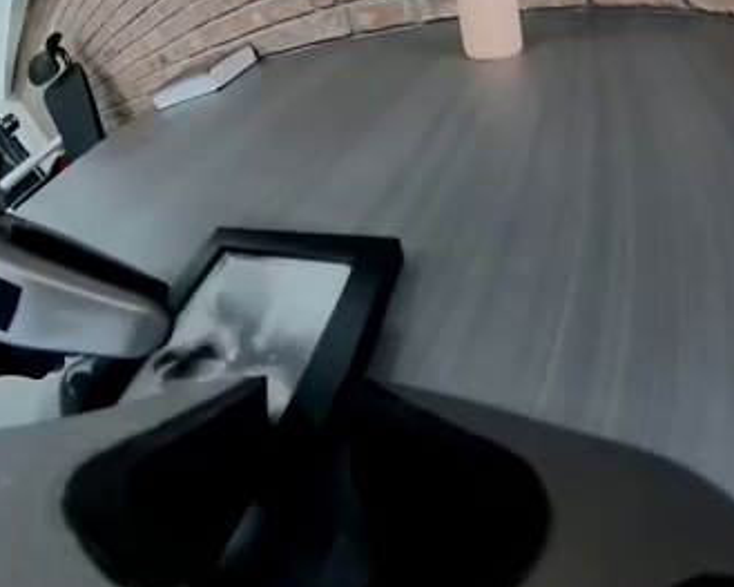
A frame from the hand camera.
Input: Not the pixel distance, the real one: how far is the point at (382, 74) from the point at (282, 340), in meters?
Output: Around 0.317 m
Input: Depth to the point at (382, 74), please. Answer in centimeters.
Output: Around 31.7 cm
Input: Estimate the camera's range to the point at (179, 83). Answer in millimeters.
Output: Around 537 mm
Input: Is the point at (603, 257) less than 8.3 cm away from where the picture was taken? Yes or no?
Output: No
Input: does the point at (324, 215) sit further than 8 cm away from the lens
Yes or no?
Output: Yes
